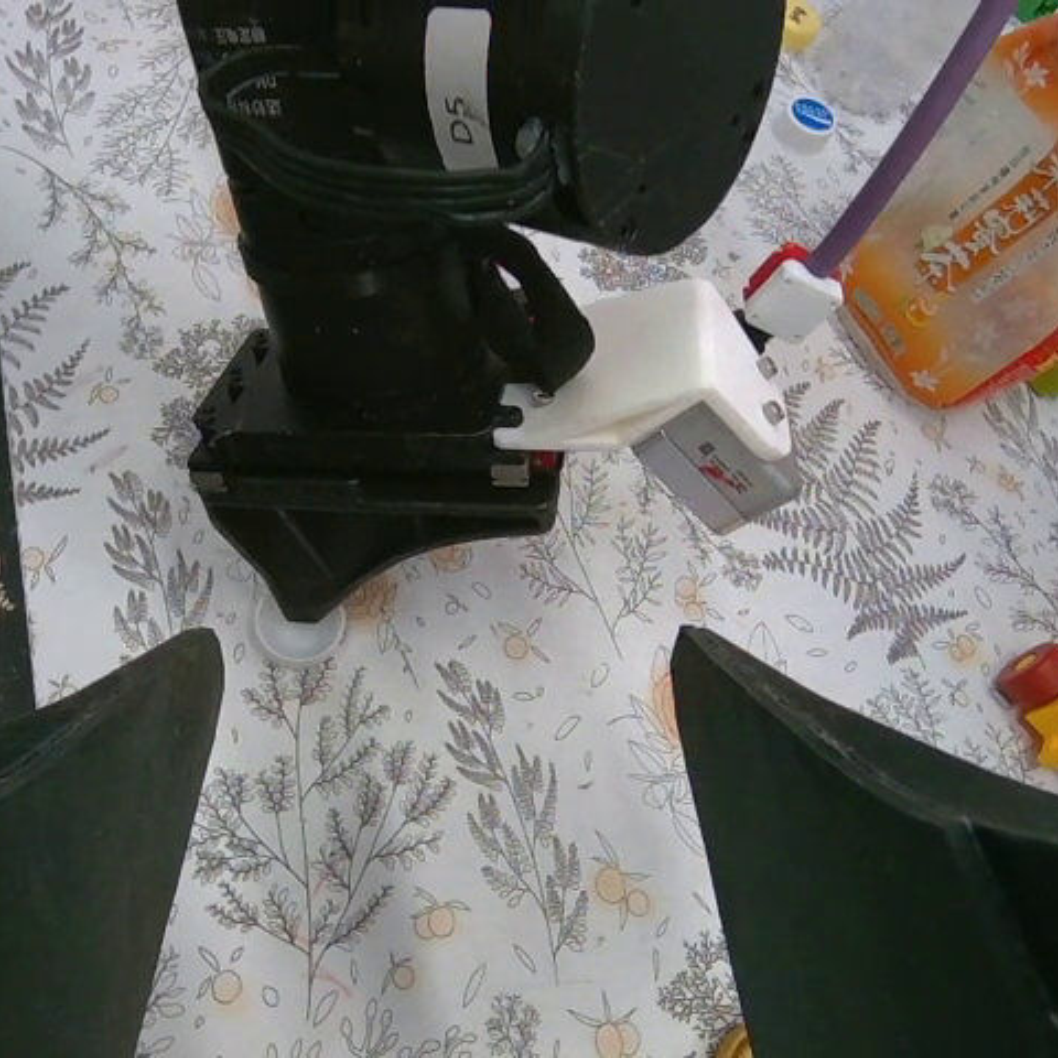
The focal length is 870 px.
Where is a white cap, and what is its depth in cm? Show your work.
Location: (803, 126)
Opposite edges: (786, 106), (825, 145)
Size in the image = √((825 - 786)² + (145 - 106)²) = 55 px
Physical size ≈ 3.0 cm
Depth = focal length · physical size / size in the image = 870 · 3.0 / 55 = 47.5 cm
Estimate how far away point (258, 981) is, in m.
0.267
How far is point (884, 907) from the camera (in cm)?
7.7
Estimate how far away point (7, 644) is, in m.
0.302
